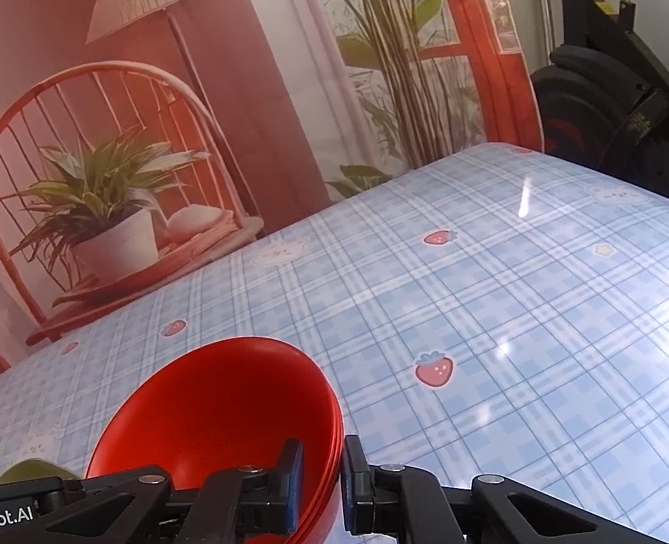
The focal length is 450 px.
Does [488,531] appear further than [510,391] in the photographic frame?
No

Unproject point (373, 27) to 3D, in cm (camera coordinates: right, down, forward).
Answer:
(5.7, -36.2, 59.7)

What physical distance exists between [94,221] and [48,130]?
160 mm

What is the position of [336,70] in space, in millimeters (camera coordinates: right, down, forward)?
(5, -296, 621)

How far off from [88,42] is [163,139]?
0.618 ft

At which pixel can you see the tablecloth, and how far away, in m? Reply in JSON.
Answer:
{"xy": [584, 342], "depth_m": 0.249}

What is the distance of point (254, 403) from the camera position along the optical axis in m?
0.175

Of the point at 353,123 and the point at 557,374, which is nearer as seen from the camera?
the point at 557,374

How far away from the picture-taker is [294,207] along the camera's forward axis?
709 millimetres

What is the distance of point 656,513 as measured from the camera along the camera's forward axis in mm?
148

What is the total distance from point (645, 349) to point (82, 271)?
2.379 ft

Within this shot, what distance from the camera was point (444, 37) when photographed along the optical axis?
0.620 m

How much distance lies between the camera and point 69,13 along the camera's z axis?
470mm

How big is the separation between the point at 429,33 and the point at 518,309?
19.84 inches

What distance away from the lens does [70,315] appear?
0.675m

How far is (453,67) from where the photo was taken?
2.109 feet

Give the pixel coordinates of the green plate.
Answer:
[29, 470]

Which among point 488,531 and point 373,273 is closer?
point 488,531

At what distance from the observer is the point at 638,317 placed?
0.247 m
